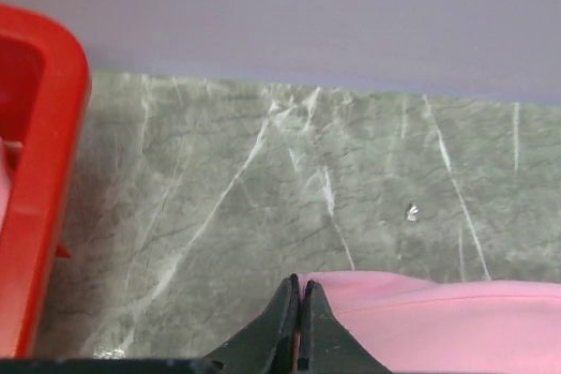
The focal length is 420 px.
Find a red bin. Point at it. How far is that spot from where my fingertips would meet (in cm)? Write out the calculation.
Where the fingertips would meet: pixel (305, 290), depth ≈ 14.9 cm
Red bin: pixel (34, 63), depth ≈ 15.4 cm
Ahead = object depth - fingertip depth = 15.4 - 14.9 = 0.5 cm
Right of the fingertips ≈ -10.1 cm
Down from the fingertips ≈ -8.3 cm
Total distance = sqrt(ahead^2 + right^2 + down^2) = sqrt(0.5^2 + (-10.1)^2 + (-8.3)^2) = 13.1 cm
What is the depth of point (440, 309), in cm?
25.3
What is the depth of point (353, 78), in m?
0.287
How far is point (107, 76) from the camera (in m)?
0.231
